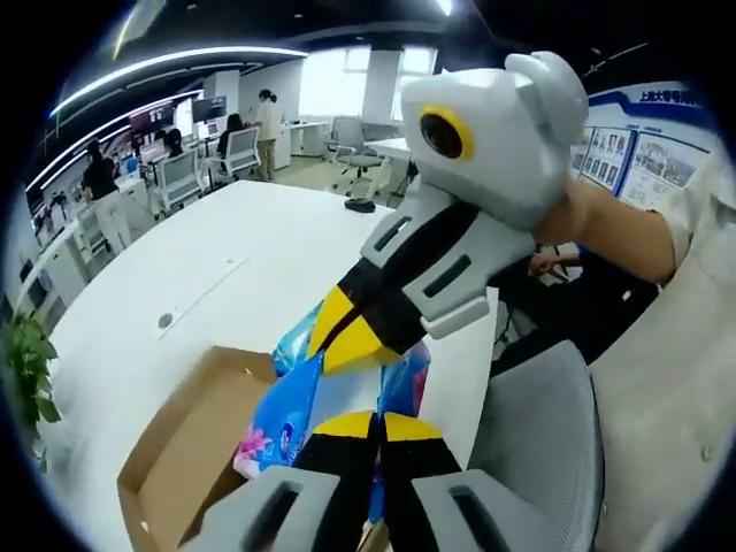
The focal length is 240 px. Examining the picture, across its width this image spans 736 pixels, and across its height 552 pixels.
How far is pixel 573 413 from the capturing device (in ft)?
0.66

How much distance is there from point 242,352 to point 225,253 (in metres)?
0.39

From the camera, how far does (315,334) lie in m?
0.13

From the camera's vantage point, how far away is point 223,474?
15.6cm

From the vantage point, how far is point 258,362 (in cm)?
24.4

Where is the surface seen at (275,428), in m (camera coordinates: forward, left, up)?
(0.107, 0.055, -0.068)

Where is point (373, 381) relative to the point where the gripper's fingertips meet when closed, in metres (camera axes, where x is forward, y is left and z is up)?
(-0.003, 0.001, 0.008)

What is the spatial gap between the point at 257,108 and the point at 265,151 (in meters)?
0.67

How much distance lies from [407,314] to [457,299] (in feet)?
0.07

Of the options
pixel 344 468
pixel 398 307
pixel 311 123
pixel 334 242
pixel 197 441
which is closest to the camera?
pixel 344 468

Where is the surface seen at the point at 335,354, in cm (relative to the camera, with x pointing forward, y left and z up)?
(11.8, 2.2, -2.7)

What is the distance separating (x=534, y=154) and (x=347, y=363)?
12.1 cm

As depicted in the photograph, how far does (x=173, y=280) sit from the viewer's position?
1.425ft

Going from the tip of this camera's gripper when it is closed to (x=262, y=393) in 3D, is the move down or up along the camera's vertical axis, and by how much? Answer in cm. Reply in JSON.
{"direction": "down", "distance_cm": 5.3}

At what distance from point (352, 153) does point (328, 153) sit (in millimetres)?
1821

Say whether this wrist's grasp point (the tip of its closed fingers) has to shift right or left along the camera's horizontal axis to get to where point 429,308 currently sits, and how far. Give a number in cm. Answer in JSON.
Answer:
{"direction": "right", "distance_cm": 2.4}

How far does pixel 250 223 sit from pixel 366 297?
679 mm

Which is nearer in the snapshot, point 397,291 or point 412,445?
point 412,445

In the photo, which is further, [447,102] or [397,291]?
[397,291]

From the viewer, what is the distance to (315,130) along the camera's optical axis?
11.248 feet

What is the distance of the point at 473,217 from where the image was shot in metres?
0.11

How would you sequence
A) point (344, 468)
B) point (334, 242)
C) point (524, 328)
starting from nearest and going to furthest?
point (344, 468)
point (334, 242)
point (524, 328)

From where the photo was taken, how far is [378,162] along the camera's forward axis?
2.42 metres

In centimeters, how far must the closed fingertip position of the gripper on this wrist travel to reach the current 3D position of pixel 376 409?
1.1

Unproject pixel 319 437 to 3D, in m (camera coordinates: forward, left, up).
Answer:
(0.077, 0.022, -0.051)

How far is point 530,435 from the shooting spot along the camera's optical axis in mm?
240

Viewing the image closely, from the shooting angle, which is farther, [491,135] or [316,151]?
[316,151]
